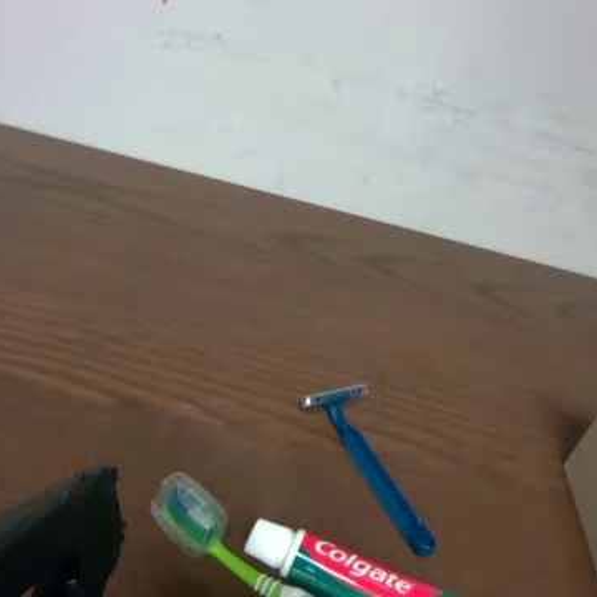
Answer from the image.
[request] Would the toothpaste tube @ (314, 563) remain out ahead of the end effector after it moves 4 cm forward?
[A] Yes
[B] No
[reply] A
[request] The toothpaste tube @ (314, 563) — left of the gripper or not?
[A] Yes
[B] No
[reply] A
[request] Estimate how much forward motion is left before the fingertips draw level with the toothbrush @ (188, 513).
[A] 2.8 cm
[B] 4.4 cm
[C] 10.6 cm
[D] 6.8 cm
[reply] C
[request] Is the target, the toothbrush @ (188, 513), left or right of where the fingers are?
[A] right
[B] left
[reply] B
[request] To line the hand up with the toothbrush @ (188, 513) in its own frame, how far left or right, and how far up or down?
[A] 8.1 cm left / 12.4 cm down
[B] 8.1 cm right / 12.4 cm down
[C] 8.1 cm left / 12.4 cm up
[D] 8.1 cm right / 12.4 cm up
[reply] A
